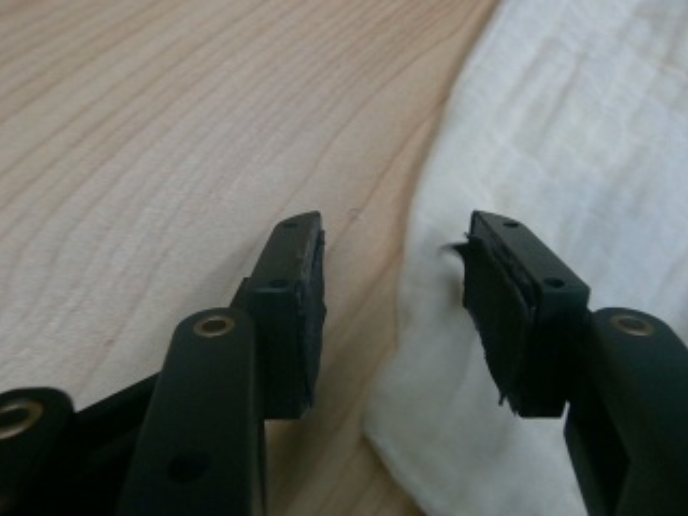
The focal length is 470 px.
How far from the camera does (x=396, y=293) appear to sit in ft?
0.38

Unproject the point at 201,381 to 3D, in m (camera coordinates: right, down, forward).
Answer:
(-0.019, 0.016, 0.061)

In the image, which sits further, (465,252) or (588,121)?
(588,121)

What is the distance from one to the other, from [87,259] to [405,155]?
3.23 inches

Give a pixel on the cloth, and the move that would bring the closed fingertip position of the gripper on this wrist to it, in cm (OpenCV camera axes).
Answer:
(639, 162), offset (7.7, -3.2, 2.8)

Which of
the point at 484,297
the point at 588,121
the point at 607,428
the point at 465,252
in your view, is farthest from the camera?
the point at 588,121

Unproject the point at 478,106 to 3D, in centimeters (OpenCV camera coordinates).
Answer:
(4.0, -4.5, 13.6)

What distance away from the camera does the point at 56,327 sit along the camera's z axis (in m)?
0.10

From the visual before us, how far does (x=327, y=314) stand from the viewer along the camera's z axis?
111mm

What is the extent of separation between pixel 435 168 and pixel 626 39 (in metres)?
0.09

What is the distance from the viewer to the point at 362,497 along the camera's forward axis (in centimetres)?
10.0

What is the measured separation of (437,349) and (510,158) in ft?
0.20

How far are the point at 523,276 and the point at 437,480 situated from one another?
54 millimetres

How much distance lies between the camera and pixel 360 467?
101 millimetres

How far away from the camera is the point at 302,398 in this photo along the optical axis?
0.08 m

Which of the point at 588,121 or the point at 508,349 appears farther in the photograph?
the point at 588,121

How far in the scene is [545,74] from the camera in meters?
0.14

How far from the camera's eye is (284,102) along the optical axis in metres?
0.13
